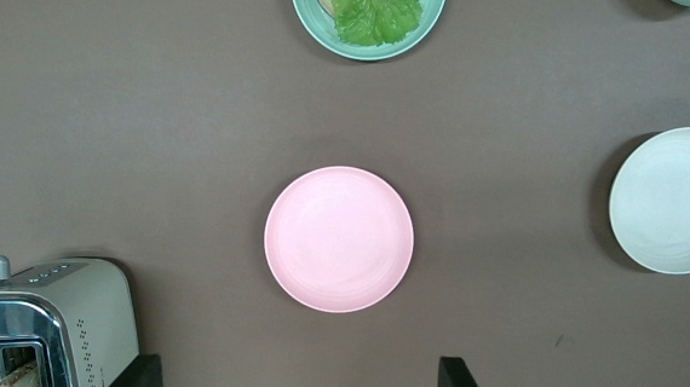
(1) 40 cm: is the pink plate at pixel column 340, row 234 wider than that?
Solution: no
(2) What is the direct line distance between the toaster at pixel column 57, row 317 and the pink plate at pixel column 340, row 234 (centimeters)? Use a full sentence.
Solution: Measured in 3D, the distance from the toaster at pixel column 57, row 317 to the pink plate at pixel column 340, row 234 is 35.2 cm.
